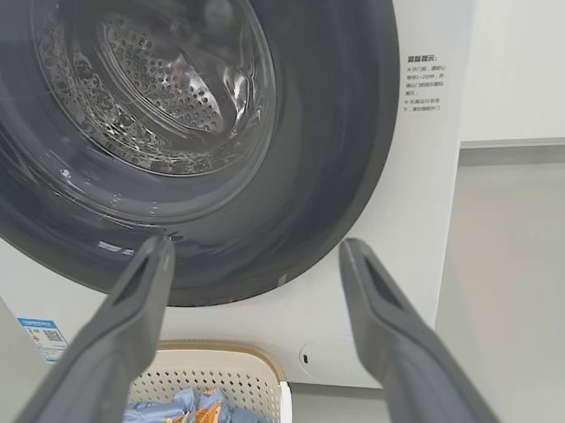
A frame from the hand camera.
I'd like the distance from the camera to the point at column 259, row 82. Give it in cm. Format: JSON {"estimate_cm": 35}
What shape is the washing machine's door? The door is round.
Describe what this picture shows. Two grey gripper fingers point towards the front of a white washing machine with a dark-rimmed door, with a basket holding blue and orange fabric below it.
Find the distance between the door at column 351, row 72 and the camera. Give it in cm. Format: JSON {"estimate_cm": 30}
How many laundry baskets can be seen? There is one laundry basket.
